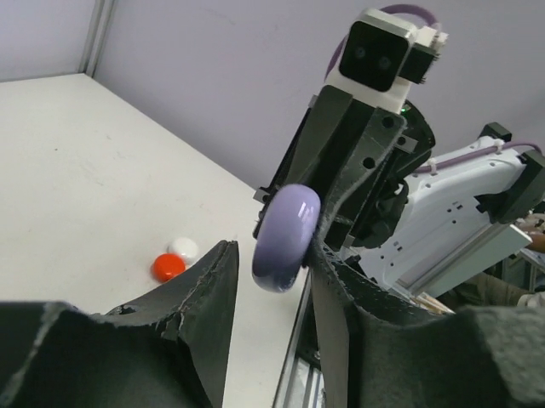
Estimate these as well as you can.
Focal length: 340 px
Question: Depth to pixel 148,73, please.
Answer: 32.3 inches

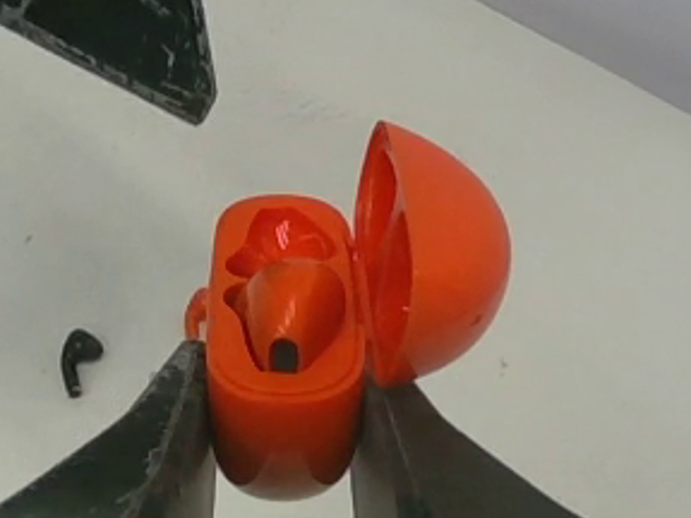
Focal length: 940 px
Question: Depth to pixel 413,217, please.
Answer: 4.5 inches

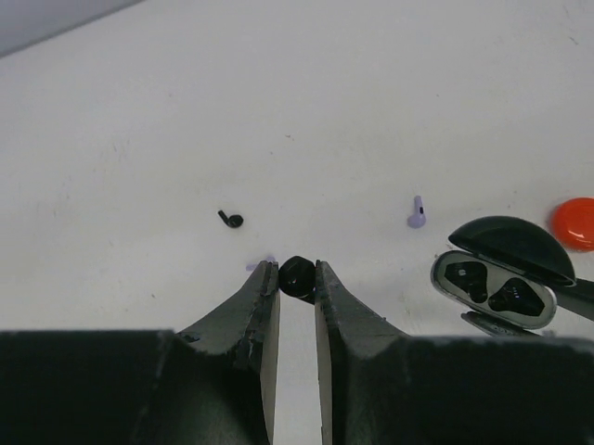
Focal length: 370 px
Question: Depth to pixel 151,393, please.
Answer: 1.4 inches

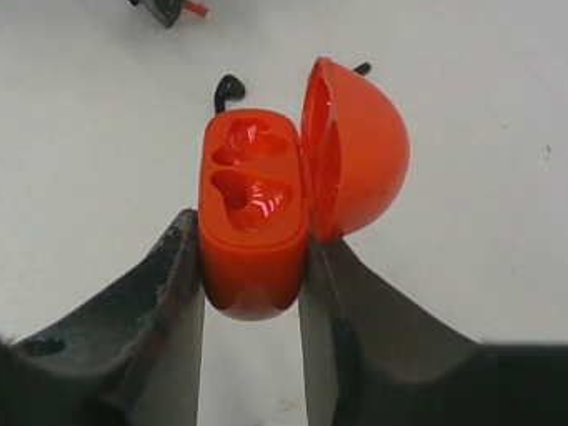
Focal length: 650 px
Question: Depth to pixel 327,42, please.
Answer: 16.2 inches

